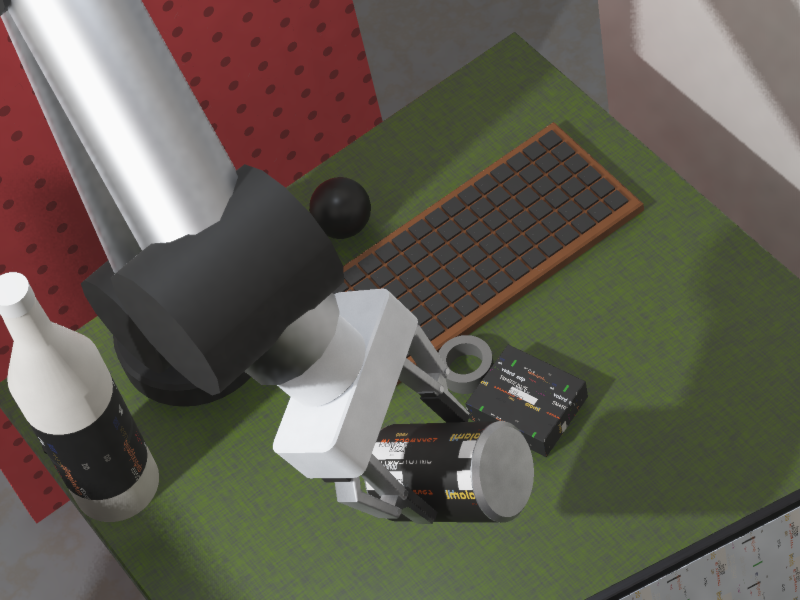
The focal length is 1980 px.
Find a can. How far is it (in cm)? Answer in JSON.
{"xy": [460, 468], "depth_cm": 142.6}
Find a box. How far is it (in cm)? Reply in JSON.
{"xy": [528, 398], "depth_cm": 167.6}
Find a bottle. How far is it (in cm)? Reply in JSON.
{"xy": [75, 409], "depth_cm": 155.6}
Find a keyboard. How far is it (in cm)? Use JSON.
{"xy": [496, 236], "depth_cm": 179.2}
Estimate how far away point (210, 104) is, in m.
2.30
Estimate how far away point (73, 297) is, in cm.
236.9
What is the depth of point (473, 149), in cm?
187.0
